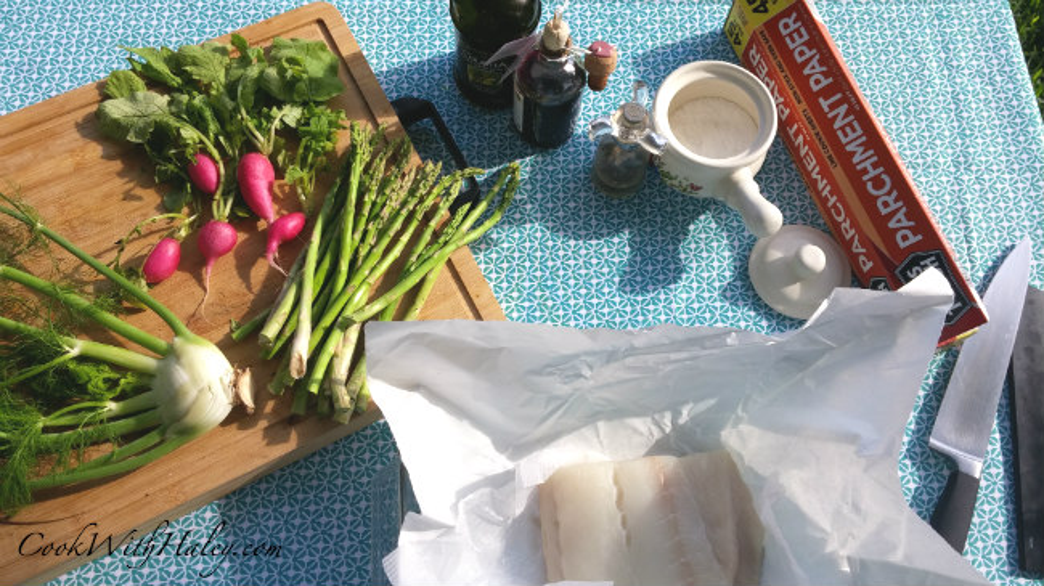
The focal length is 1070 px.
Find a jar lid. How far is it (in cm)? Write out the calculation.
Location: (797, 270)
Edge pixels: (750, 273), (848, 267)
Span in pixels = √((848 - 750)² + (273 - 267)²) = 98 px
Actual span ≈ 8.2 cm
Distance = focal length · actual span / span in pixels = 1070 · 8.2 / 98 = 89.5 cm
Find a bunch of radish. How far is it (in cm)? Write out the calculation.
Location: (222, 134)
Edge pixels: (116, 262), (325, 44)
Span in pixels = √((325 - 116)² + (262 - 44)²) = 302 px
Actual span ≈ 25.0 cm
Distance = focal length · actual span / span in pixels = 1070 · 25.0 / 302 = 88.6 cm
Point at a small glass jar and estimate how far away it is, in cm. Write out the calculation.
Location: (623, 146)
Edge pixels: (611, 196), (641, 81)
Span in pixels = √((641 - 611)² + (196 - 81)²) = 119 px
Actual span ≈ 10.1 cm
Distance = focal length · actual span / span in pixels = 1070 · 10.1 / 119 = 90.8 cm
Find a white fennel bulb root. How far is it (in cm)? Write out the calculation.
Location: (193, 387)
Edge pixels: (188, 434), (198, 336)
Span in pixels = √((198 - 188)² + (434 - 336)²) = 99 px
Actual span ≈ 7.3 cm
Distance = focal length · actual span / span in pixels = 1070 · 7.3 / 99 = 78.9 cm
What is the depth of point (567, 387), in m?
0.793
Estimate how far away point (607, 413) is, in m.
0.822
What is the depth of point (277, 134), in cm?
91.3
